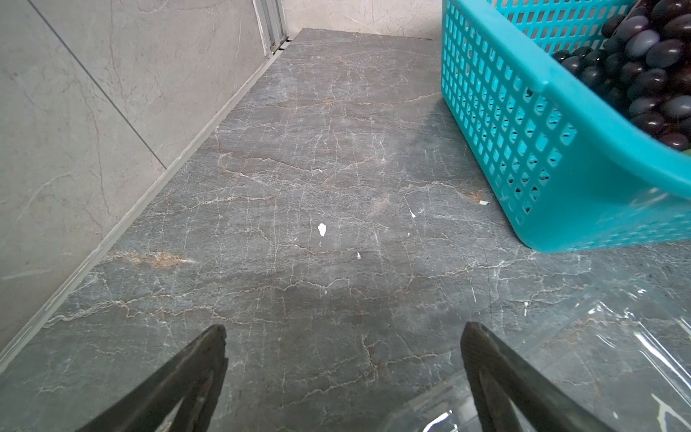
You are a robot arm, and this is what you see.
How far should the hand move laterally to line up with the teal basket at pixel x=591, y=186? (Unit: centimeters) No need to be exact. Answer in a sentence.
I need to move sideways to line up with the teal basket at pixel x=591, y=186, and the move is 11cm right.
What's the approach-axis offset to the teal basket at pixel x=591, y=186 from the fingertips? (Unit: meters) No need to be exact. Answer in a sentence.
In the pointing direction, the distance still to close between the jaws and the teal basket at pixel x=591, y=186 is 0.04m.
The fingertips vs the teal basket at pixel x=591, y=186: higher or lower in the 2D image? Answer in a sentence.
The fingertips are lower in the 2D image.
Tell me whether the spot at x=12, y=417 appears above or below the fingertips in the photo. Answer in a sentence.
The spot at x=12, y=417 appears below the fingertips in the photo.
